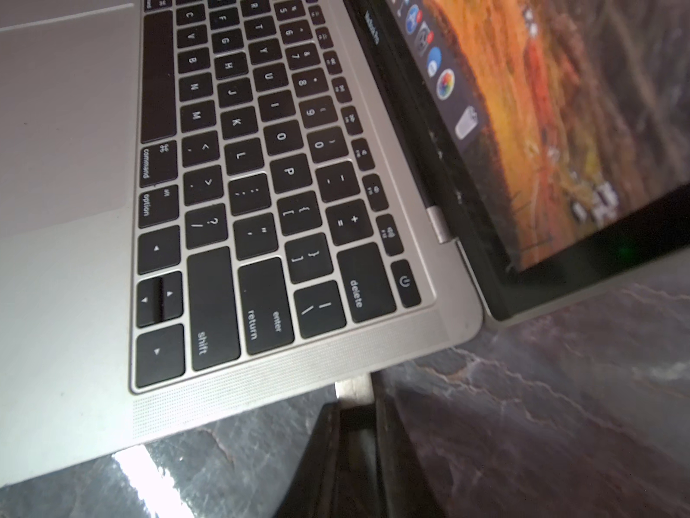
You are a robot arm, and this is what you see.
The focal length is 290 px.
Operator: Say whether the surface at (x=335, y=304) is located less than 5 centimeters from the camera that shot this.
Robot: no
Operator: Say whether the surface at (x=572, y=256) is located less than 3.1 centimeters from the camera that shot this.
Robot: no
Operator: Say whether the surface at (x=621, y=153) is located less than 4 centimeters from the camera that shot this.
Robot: no
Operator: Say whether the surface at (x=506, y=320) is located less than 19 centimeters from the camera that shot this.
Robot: yes
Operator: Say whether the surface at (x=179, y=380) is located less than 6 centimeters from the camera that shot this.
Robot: no
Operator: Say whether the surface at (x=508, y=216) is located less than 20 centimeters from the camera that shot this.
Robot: yes
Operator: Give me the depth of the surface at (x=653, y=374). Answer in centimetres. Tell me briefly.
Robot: The estimated depth of the surface at (x=653, y=374) from the camera is 9.7 centimeters.
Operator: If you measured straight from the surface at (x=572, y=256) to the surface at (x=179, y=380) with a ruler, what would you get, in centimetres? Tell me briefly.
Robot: Between the surface at (x=572, y=256) and the surface at (x=179, y=380), the distance is 12.2 centimeters.
